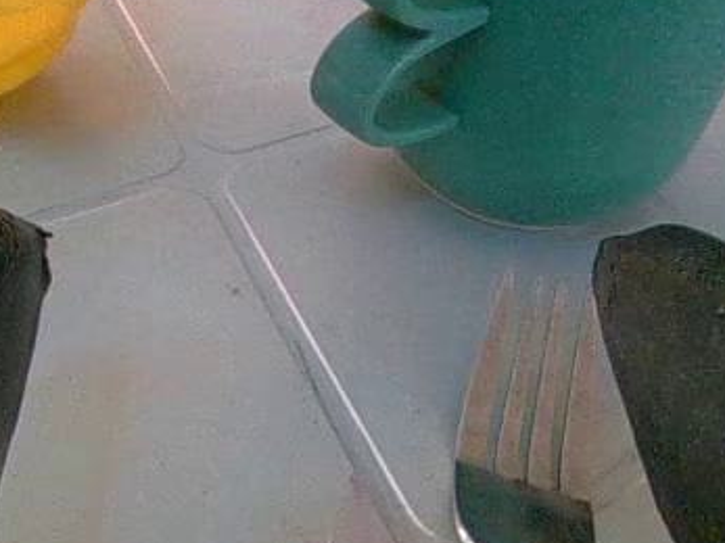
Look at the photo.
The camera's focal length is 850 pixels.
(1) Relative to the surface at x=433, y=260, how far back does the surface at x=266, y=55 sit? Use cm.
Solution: roughly 5.2 centimetres
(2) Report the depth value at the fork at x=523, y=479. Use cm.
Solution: roughly 14.5 centimetres
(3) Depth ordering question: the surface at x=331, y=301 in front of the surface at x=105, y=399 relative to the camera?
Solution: no
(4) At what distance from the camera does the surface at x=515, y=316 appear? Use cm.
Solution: roughly 17.5 centimetres
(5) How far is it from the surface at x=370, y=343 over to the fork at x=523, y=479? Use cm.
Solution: roughly 3.6 centimetres
